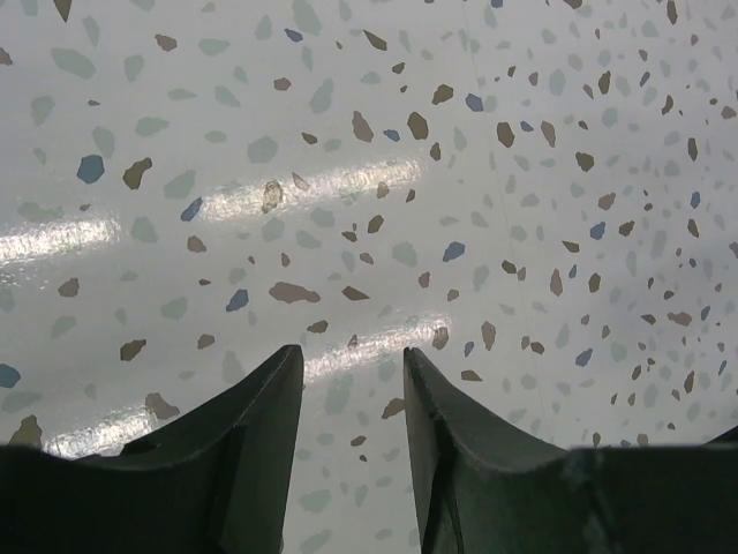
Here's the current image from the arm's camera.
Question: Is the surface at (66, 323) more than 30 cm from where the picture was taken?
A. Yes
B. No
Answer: B.

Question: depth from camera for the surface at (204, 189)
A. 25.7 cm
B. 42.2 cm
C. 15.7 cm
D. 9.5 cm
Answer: A.

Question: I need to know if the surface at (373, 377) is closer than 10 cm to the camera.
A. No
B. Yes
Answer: A.

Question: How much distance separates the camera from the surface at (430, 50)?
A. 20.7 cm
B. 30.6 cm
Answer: B.

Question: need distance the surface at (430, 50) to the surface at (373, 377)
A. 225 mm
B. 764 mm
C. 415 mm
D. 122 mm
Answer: A.

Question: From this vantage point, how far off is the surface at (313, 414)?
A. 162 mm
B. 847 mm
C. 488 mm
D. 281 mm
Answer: D.

